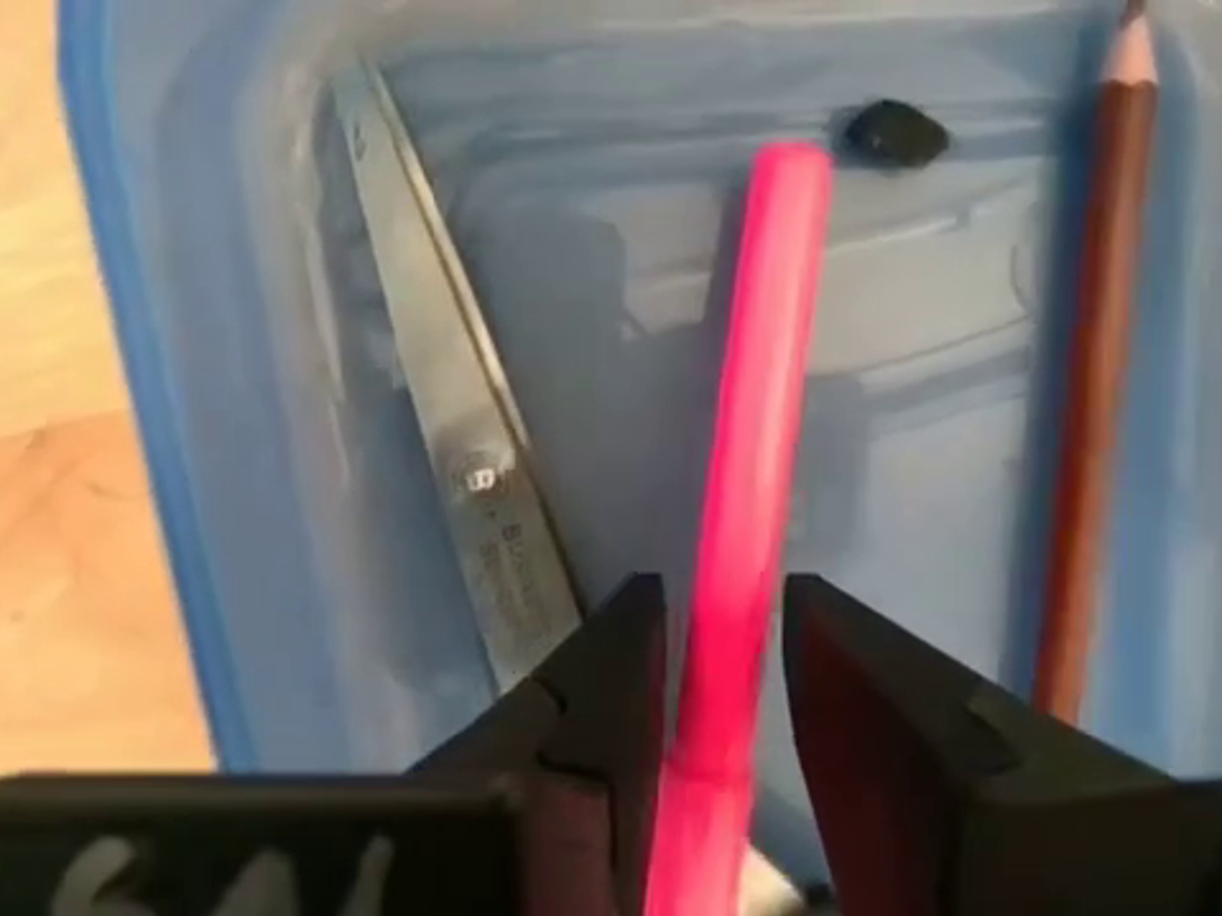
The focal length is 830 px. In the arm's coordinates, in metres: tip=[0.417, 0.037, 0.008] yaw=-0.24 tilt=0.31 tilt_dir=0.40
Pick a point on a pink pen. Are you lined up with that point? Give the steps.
Pink pen: at (743, 437)
Going straight down, the gripper lands at: (723, 602)
Offset right in the picture ≈ 0.001 m
Offset up in the picture ≈ 0.023 m
Picture right, in the arm's axes = (cos(yaw), sin(yaw)) = (cos(-0.24), sin(-0.24)) = (0.971, -0.238)
Picture up, in the arm's axes = (-sin(yaw), cos(yaw)) = (0.238, 0.971)
Move = offset right × picture right + offset up × picture up = 0.001 × (0.971, -0.238) + 0.023 × (0.238, 0.971) = (0.006, 0.022) m
New position = tip + move = (0.417, 0.037) + (0.006, 0.022) = (0.423, 0.059) m
Length of the move = √(0.006² + 0.022²) = 0.023 m
Lined up (within 0.02 m)? 0.023 ≥ 0.02, so no
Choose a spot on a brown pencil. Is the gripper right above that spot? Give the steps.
Brown pencil: at (1088, 384)
Going straight down, the gripper lands at: (723, 602)
Offset right in the picture ≈ 0.051 m
Offset up in the picture ≈ 0.028 m
Picture right, in the arm's axes = (cos(yaw), sin(yaw)) = (cos(-0.24), sin(-0.24)) = (0.971, -0.238)
Picture up, in the arm's axes = (-sin(yaw), cos(yaw)) = (0.238, 0.971)
Move = offset right × picture right + offset up × picture up = 0.051 × (0.971, -0.238) + 0.028 × (0.238, 0.971) = (0.056, 0.015) m
New position = tip + move = (0.417, 0.037) + (0.056, 0.015) = (0.473, 0.052) m
Length of the move = √(0.056² + 0.015²) = 0.058 m
Lined up (within 0.02 m)? 0.058 ≥ 0.02, so no
